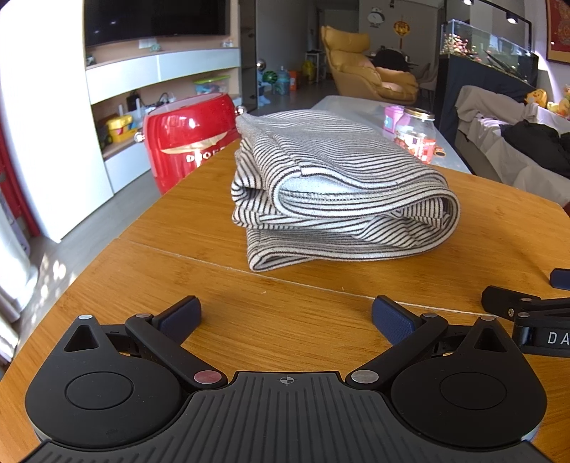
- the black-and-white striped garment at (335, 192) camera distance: 0.159 m
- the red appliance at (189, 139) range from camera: 0.563 m
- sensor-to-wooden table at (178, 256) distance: 0.194 m
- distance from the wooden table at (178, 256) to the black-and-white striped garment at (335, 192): 0.125 m
